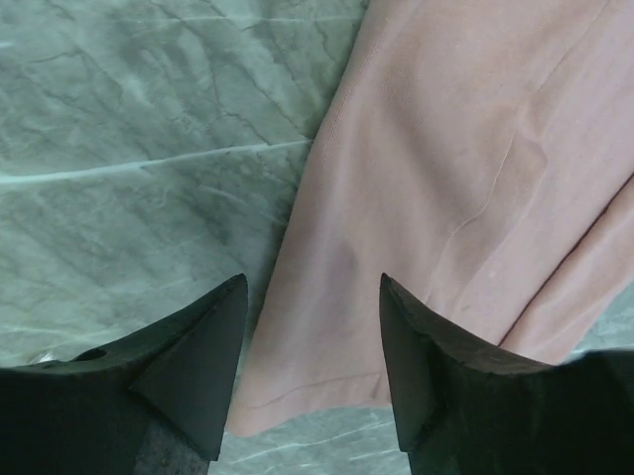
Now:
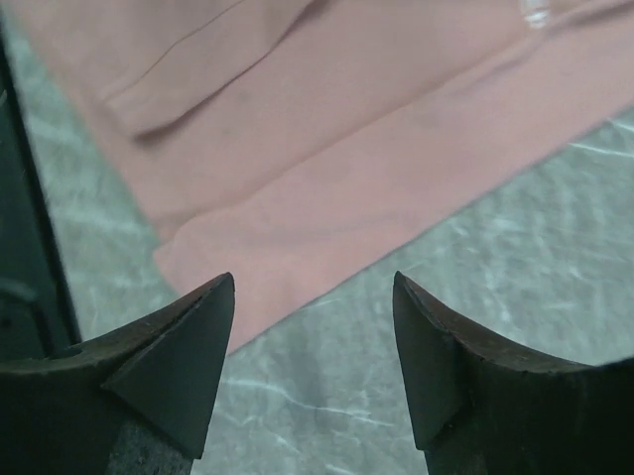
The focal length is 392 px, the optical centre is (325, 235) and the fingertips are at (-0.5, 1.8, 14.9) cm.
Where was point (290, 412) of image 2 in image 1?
[306, 450]
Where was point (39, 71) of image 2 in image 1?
out of view
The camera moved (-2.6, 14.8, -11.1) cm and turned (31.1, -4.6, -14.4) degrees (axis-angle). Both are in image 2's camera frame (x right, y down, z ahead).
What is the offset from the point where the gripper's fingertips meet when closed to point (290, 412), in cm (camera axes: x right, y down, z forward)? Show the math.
Match in image 1: (306, 450)
Lens distortion: small
With the camera's turn undone = (306, 450) rotated by (-31.1, 4.6, 14.4) degrees = (205, 879)
Shift in y = 879 - 412 = 467 px
Pixels from centre = 879 - 235 = 644 px
Depth = (focal length * move down - pixels from centre * move ahead) / shift = (392 * 14.8 - 644 * (-11.1)) / 467 = (5801.6 - (-7148.4)) / 467 = 12950 / 467 = 27.7 cm
Right of the camera = (x - centre x) * depth / focal length = (290 - 325) * 27.7 / 392 = -2.5 cm
Down from the camera = (y - centre y) * depth / focal length = (412 - 235) * 27.7 / 392 = 12.5 cm
From the fingertips = (right, down, depth) - fingertips = (-2.5, 12.5, 27.7) - (-0.5, 1.8, 14.9) = (-2.0, 10.7, 12.8) cm
Between the fingers? no
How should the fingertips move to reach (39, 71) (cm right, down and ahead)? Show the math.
Match in image 1: out of view, so can't triangulate
Depth ≈ 22.3 cm
Right of the camera ≈ -16.5 cm
Down from the camera ≈ -9.5 cm
From the fingertips = (right, down, depth) - fingertips = (-16.5, -9.5, 22.3) - (-0.5, 1.8, 14.9) = (-16.0, -11.3, 7.4) cm
Between the fingers? no
